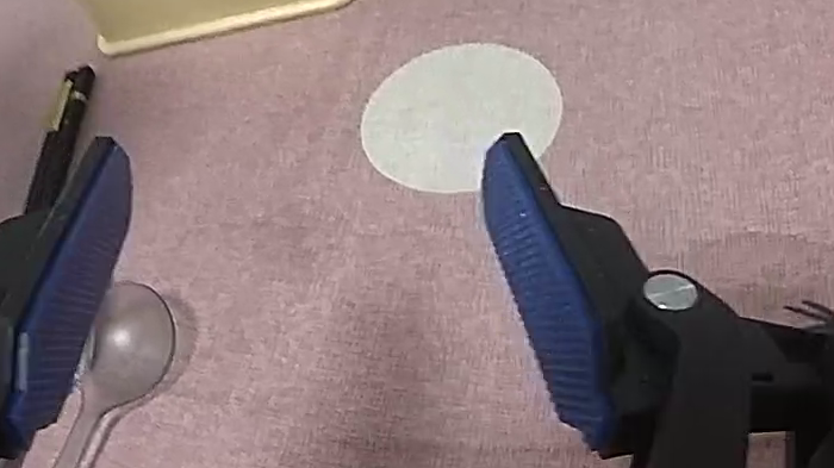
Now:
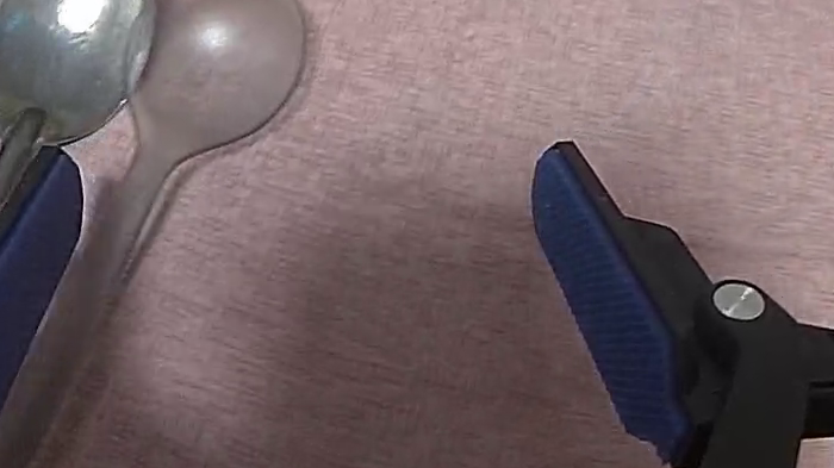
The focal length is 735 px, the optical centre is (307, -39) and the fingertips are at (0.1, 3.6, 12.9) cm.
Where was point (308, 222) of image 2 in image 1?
[184, 443]
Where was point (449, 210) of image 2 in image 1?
[267, 432]
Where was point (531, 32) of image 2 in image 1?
[337, 304]
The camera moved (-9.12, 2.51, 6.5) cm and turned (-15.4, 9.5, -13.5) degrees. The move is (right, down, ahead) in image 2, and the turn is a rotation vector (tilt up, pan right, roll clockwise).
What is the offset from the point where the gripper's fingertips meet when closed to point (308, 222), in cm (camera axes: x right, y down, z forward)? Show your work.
In image 1: (184, 443)
Lens distortion: too large to triangulate
Depth ~ 12.6 cm
Right of the camera ~ 0.0 cm
Down from the camera ~ 4.7 cm
From the fingertips = (right, down, depth) - fingertips = (0.0, 4.7, 12.6) - (0.1, 3.6, 12.9) = (-0.1, 1.1, -0.3) cm
Between the fingers? yes
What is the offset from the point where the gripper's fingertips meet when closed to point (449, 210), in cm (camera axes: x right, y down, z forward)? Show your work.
In image 1: (267, 432)
Lens distortion: too large to triangulate
Depth ~ 12.6 cm
Right of the camera ~ 2.6 cm
Down from the camera ~ 4.5 cm
From the fingertips = (right, down, depth) - fingertips = (2.6, 4.5, 12.6) - (0.1, 3.6, 12.9) = (2.5, 0.9, -0.3) cm
Between the fingers? maybe
